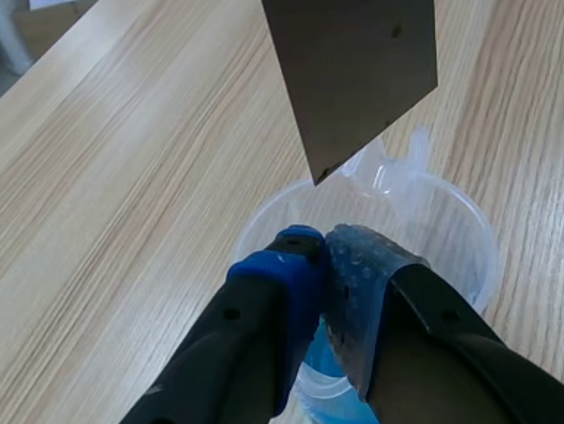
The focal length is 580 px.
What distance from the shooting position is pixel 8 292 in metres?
0.349

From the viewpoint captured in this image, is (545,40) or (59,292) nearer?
(59,292)

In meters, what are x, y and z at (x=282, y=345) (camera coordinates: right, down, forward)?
(0.000, 0.025, 0.106)

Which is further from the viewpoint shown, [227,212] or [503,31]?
[503,31]

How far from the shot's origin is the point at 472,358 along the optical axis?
0.264 feet

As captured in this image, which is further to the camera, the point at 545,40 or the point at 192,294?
the point at 545,40

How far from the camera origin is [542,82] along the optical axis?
39.0 cm

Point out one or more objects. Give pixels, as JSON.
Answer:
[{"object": "beaker", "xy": [447, 212]}, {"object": "plate", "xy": [343, 15]}]

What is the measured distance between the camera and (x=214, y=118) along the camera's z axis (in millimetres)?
436

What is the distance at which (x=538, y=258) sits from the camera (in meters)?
0.293

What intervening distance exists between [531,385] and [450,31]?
421 millimetres

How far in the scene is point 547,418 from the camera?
0.225 feet

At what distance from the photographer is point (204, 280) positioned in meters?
0.325

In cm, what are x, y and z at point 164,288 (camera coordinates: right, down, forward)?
(-6.7, 4.4, 32.7)

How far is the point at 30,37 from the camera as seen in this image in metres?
2.113

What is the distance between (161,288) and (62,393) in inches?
3.06

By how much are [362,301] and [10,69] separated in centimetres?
243.9

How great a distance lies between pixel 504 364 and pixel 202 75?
435 millimetres
